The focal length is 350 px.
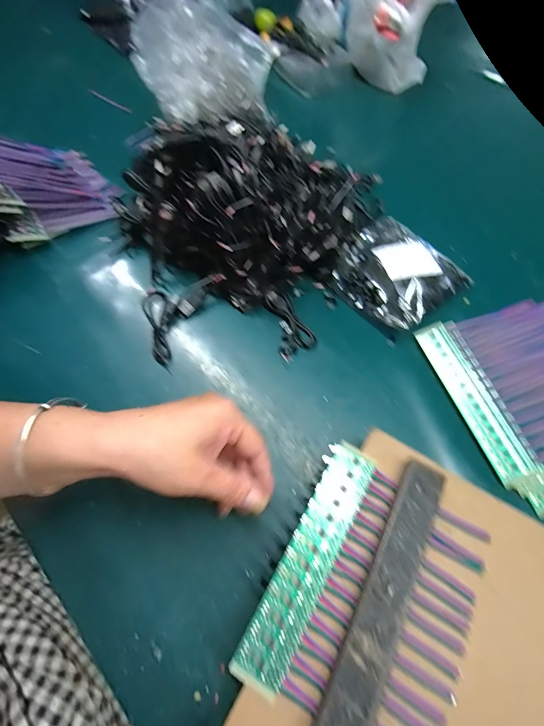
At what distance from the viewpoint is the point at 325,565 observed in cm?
25.8

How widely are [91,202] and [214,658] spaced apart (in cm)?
50.8

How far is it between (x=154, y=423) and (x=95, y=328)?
0.671 ft

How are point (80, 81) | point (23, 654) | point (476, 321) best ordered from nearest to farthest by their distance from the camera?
point (23, 654), point (476, 321), point (80, 81)

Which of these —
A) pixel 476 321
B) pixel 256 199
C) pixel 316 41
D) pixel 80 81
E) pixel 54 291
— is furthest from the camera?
pixel 80 81

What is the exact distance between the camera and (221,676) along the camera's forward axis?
261 mm

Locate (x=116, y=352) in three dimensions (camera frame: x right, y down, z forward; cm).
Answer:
(-16.2, -1.3, 37.4)

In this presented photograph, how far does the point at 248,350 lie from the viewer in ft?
1.246

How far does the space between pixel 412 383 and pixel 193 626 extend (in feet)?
0.915

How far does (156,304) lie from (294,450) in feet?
0.733

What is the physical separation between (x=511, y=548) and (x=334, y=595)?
139mm

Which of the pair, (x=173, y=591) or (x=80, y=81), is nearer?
(x=173, y=591)

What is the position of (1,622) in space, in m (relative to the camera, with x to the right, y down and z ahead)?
(-0.183, 0.174, 0.257)

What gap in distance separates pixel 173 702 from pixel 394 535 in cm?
18.7

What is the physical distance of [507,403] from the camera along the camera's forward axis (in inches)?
12.93

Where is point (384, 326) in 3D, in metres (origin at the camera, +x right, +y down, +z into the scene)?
(0.129, -0.043, 0.388)

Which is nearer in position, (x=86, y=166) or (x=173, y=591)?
(x=173, y=591)

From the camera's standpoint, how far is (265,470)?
279 mm

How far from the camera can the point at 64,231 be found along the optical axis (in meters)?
0.440

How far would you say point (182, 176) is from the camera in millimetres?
353

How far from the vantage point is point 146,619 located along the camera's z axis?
275mm

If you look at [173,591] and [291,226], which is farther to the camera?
[291,226]

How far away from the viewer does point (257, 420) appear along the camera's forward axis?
34.3 centimetres
